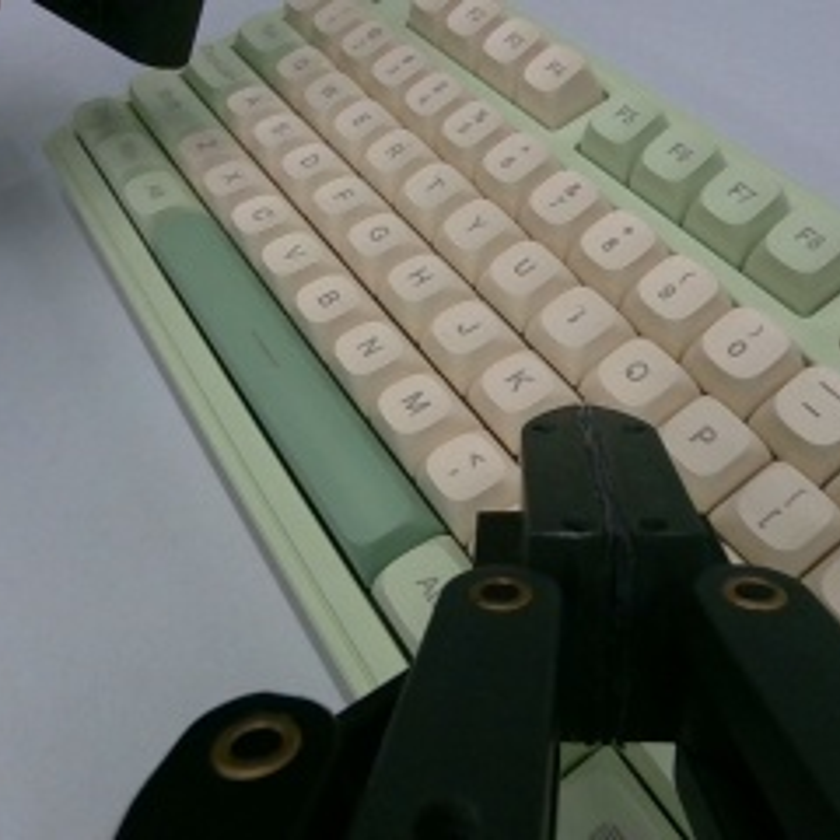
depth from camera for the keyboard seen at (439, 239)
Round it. 18 centimeters
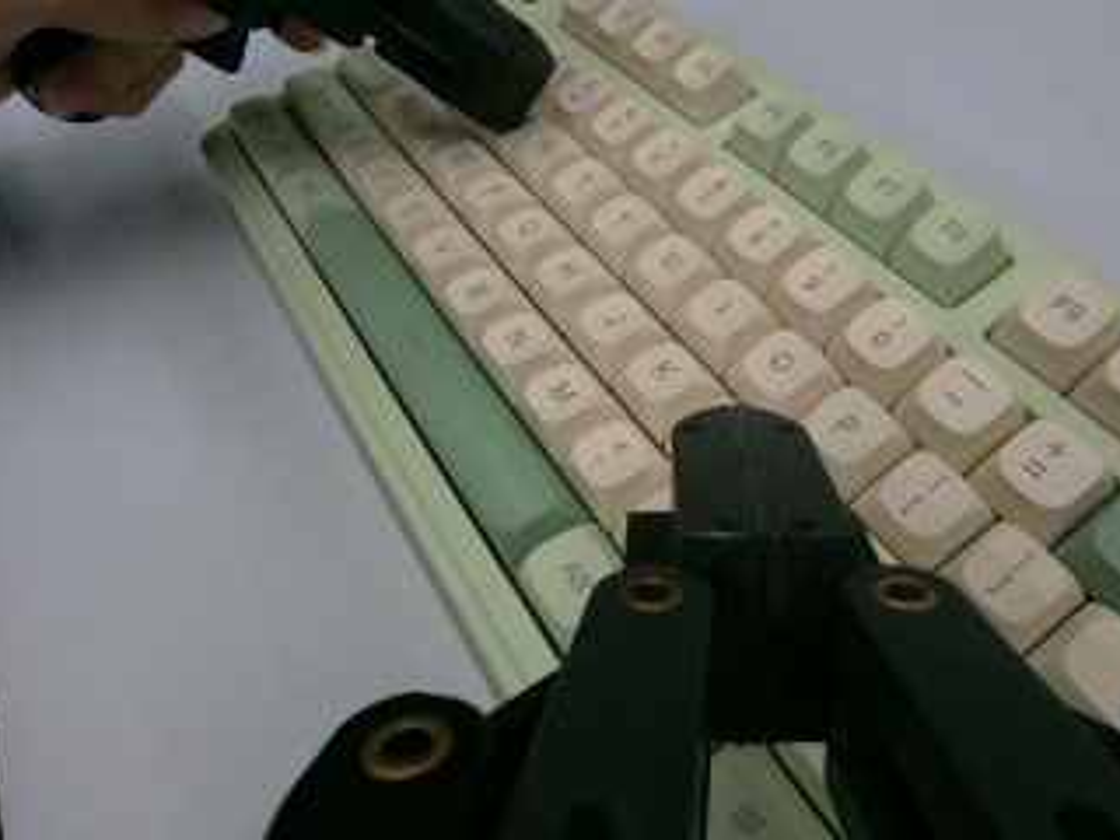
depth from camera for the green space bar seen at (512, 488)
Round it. 14 centimeters
